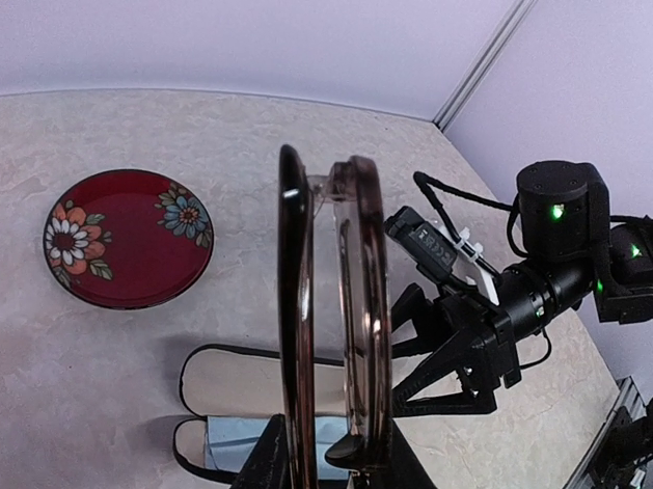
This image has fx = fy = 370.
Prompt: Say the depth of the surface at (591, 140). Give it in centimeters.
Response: 57.3 cm

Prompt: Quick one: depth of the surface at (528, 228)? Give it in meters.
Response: 0.246 m

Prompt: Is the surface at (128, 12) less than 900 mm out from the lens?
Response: yes

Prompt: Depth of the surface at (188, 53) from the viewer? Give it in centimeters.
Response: 47.1 cm

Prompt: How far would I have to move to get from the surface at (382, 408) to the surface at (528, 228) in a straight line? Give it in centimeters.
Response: 23.6 cm

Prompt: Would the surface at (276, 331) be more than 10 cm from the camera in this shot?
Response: yes

